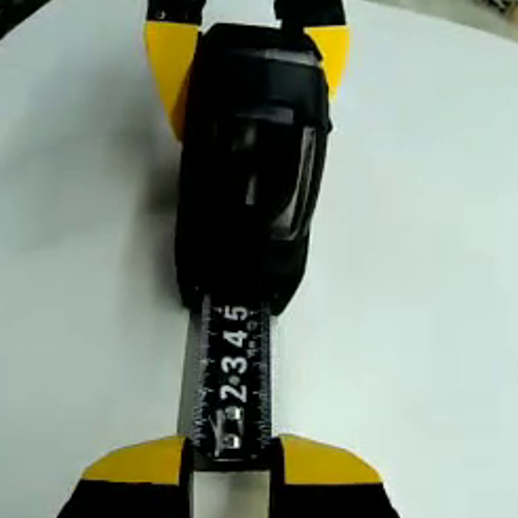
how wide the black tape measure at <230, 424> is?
approximately 22 millimeters
